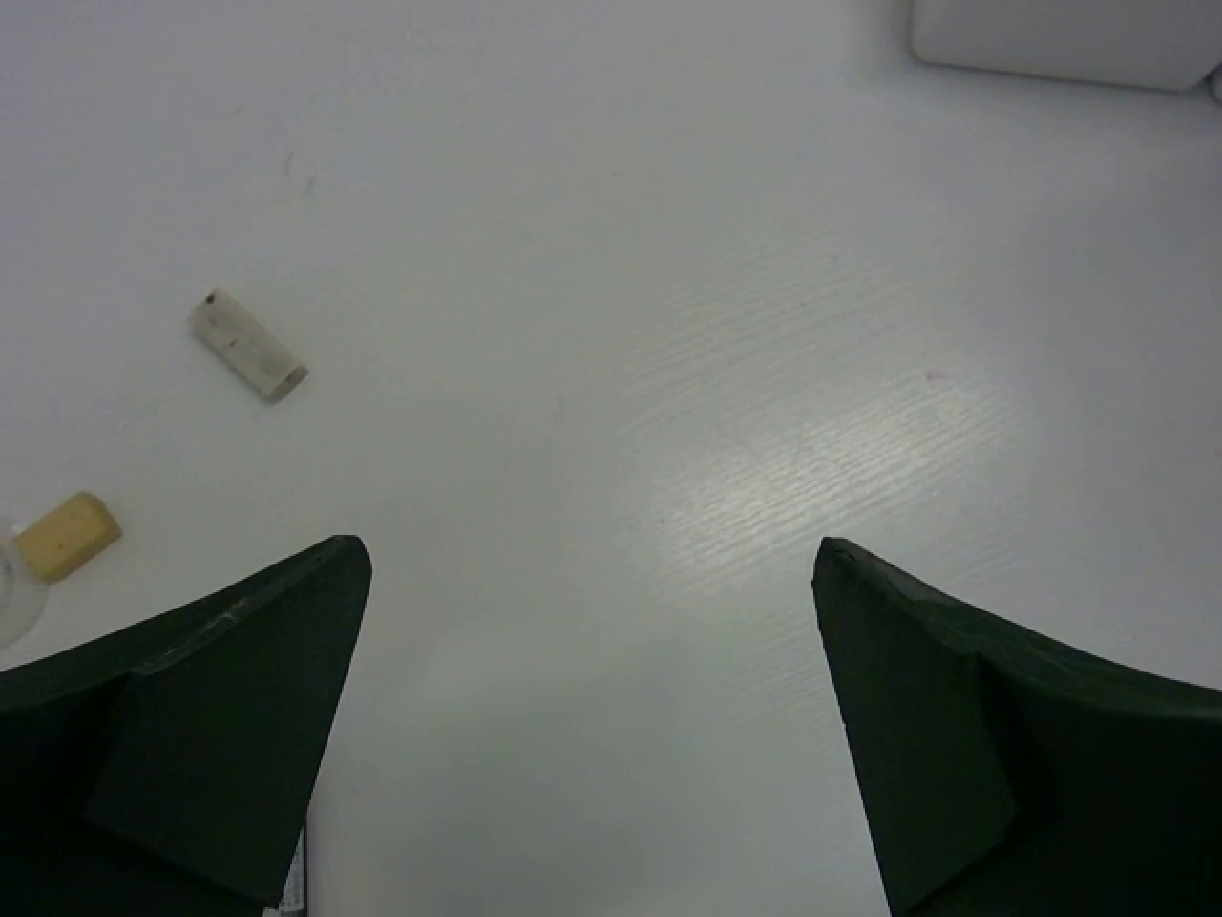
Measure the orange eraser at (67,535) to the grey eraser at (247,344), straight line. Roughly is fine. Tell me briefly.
Around 11cm.

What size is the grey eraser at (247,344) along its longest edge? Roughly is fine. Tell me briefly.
It comes to about 6cm.

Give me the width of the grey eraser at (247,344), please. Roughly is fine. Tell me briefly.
2cm, roughly.

